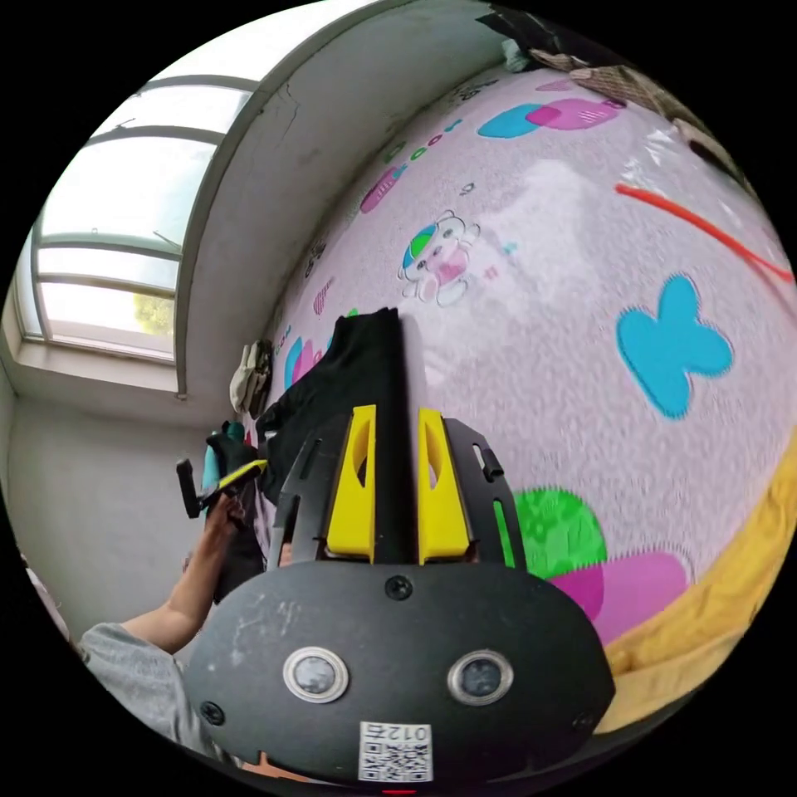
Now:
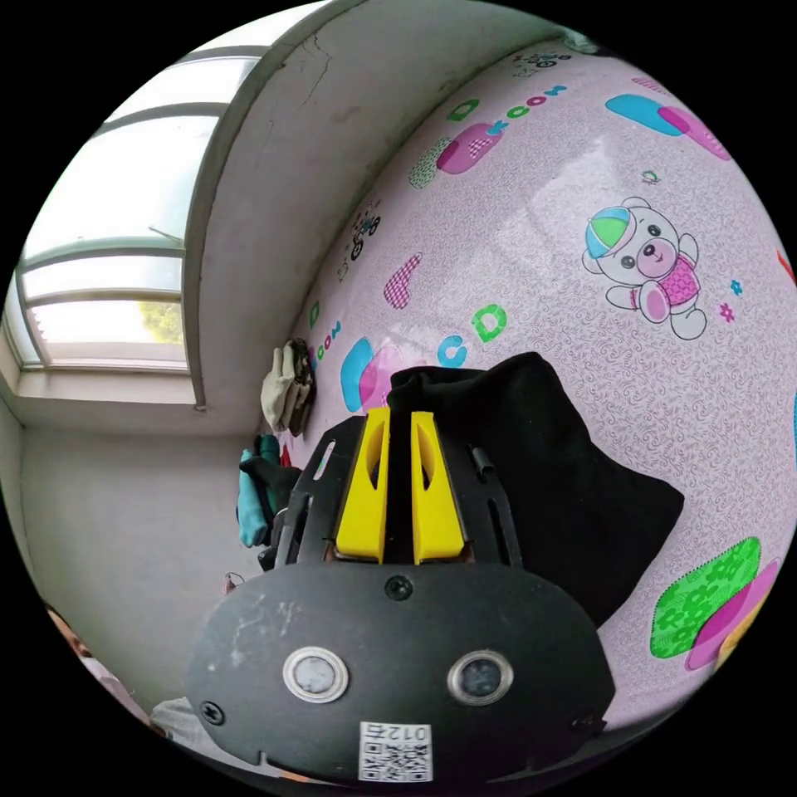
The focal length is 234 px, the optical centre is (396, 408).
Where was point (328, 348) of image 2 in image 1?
[282, 346]
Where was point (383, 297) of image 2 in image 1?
[312, 308]
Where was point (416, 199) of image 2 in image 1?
[344, 233]
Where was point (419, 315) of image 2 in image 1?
[325, 319]
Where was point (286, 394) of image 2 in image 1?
[248, 381]
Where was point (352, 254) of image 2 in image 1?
[306, 273]
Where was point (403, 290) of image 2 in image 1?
[322, 303]
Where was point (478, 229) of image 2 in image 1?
[362, 258]
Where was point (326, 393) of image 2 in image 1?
[277, 381]
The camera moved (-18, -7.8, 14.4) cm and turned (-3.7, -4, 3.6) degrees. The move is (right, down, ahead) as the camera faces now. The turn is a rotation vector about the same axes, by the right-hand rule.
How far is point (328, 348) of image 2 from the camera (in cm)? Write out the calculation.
Match in image 1: (282, 346)
Lens distortion: too large to triangulate
Depth by eye ≈ 64.6 cm
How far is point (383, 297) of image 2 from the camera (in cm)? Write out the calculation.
Match in image 1: (312, 308)
Lens distortion: too large to triangulate
Depth by eye ≈ 44.1 cm
